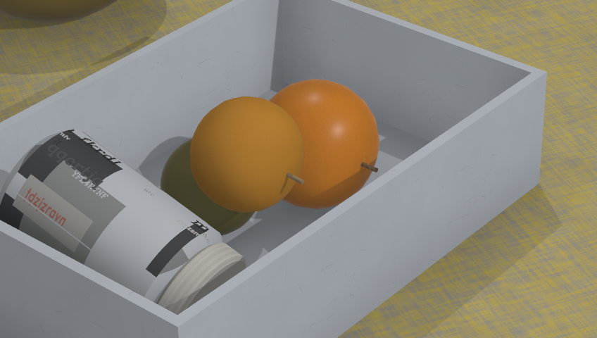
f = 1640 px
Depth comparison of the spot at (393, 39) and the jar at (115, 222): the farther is the spot at (393, 39).
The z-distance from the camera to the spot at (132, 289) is 79.7 cm.
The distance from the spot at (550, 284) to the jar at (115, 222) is 24.1 cm.
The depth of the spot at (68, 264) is 77.9 cm.
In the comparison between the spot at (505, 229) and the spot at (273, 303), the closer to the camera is the spot at (273, 303).
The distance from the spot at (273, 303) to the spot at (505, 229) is 19.1 cm.
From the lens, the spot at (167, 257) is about 79.5 cm away.
